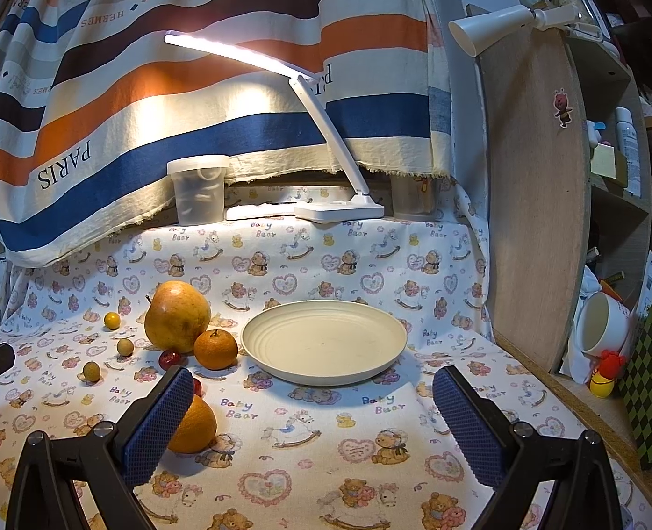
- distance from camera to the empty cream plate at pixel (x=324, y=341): 34.5cm
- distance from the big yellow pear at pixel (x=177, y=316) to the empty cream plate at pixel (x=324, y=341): 17.7cm
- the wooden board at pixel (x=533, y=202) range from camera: 30.7cm
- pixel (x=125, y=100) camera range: 30.9cm
